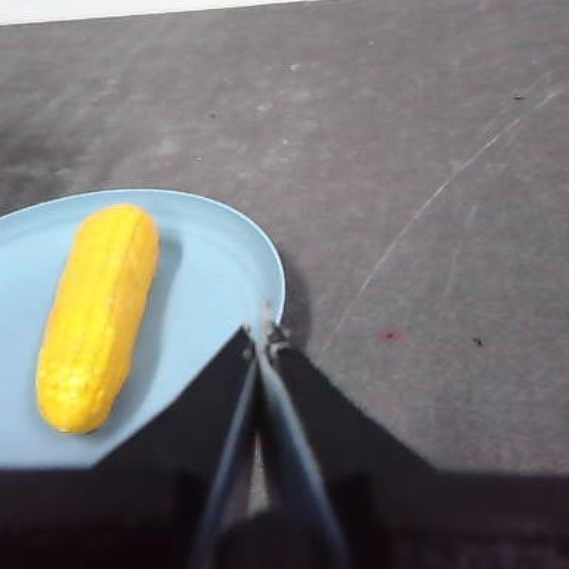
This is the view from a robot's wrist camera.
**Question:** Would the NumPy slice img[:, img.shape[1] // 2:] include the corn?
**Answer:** No

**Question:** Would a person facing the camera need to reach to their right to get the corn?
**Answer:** Yes

